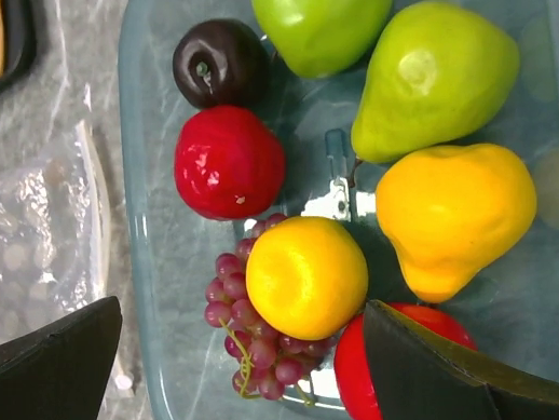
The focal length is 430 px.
> The yellow fruit at pixel (305,275) vs the green fruit at pixel (442,70), closer to tool tip?
The yellow fruit.
